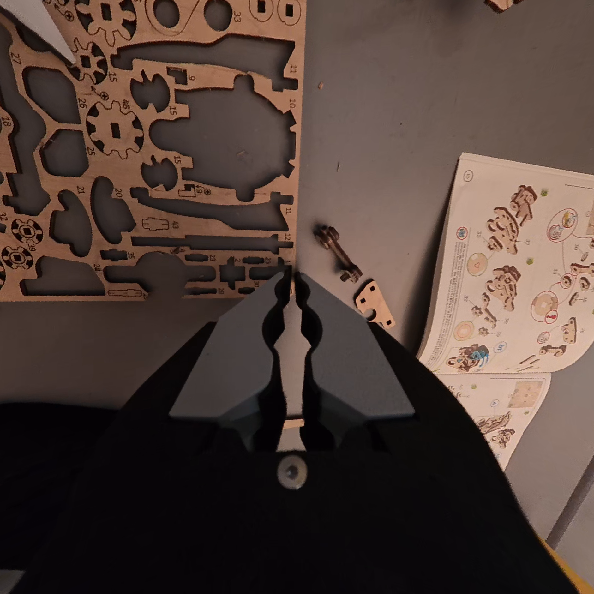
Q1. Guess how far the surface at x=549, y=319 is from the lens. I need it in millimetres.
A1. Somewhere near 182 millimetres.

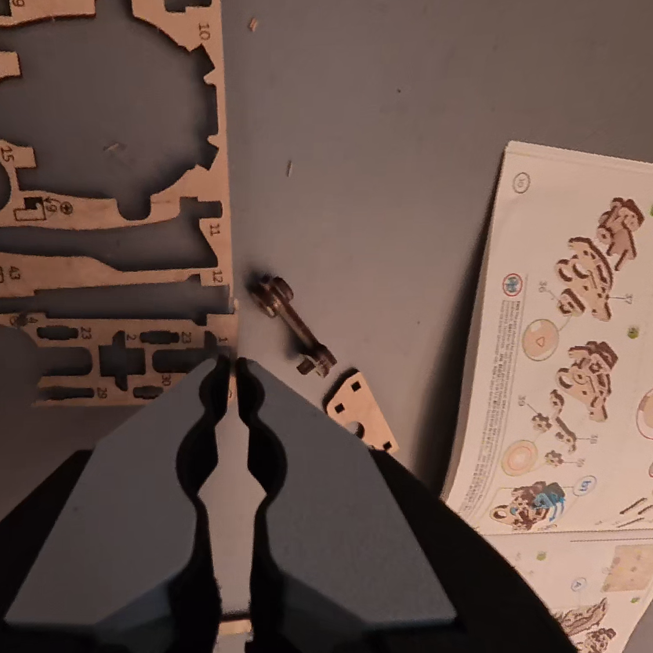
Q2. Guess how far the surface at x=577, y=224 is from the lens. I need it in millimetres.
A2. Somewhere near 192 millimetres.

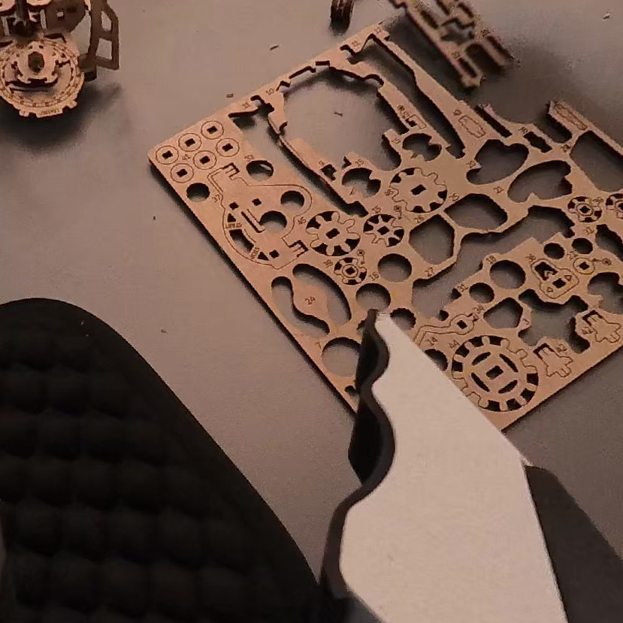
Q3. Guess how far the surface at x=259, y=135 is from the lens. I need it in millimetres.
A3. Somewhere near 289 millimetres.

